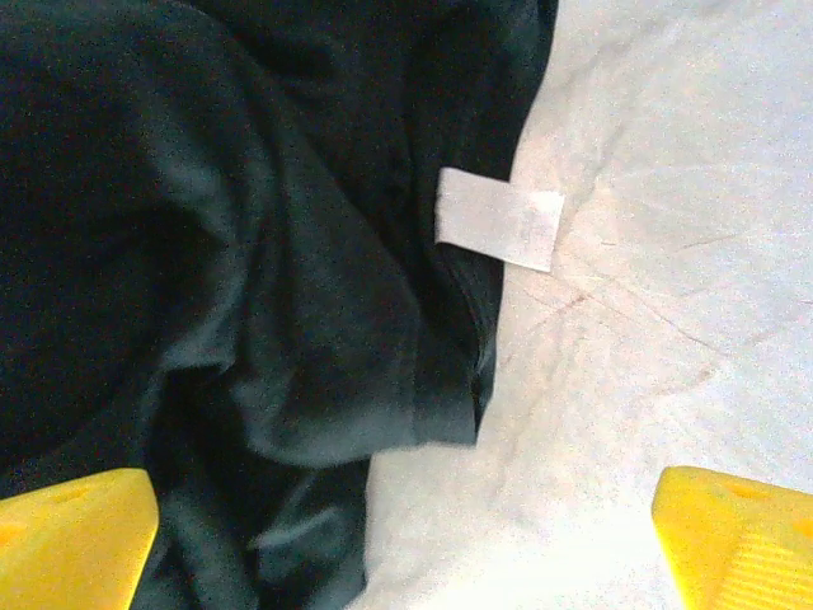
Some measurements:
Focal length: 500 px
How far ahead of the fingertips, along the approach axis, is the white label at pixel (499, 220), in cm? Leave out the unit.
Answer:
11.9
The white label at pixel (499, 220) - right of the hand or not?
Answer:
Yes.
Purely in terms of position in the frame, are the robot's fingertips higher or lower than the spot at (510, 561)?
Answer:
Higher.
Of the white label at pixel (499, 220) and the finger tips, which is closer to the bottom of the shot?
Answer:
The finger tips.
